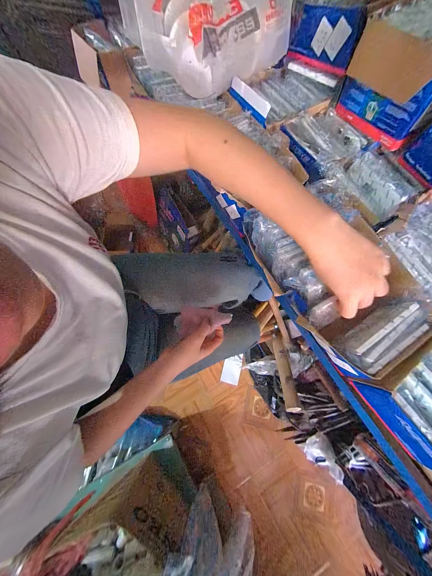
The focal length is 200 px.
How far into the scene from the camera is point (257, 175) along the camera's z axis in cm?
23.7

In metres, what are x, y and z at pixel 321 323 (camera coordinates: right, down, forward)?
(0.178, 0.059, 0.329)

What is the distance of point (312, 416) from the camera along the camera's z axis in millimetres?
709

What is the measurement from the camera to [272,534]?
815 mm

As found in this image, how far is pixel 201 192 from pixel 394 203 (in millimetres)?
358

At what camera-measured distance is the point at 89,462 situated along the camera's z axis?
12.00 inches

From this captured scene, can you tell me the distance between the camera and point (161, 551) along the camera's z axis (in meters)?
0.499

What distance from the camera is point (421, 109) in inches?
11.56

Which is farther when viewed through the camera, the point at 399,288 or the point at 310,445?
the point at 310,445

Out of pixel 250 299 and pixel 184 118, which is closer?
pixel 184 118

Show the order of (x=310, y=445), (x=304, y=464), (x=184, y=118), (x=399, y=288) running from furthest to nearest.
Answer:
(x=304, y=464), (x=310, y=445), (x=399, y=288), (x=184, y=118)

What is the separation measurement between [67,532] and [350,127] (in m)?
1.183

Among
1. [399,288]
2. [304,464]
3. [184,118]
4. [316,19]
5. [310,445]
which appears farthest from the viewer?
[304,464]

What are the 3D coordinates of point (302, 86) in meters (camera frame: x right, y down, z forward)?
(0.196, -0.457, 0.431)

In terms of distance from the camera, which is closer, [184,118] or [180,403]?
[184,118]

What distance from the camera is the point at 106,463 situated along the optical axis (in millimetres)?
821

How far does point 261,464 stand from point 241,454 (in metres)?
0.099

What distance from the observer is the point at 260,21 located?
1.107 ft

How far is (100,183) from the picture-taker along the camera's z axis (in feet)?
0.781

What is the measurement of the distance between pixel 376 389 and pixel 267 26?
2.082 feet

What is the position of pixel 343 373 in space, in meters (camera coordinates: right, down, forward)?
(0.213, 0.143, 0.325)

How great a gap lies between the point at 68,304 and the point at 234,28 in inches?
20.83

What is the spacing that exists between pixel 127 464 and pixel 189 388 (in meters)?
0.346
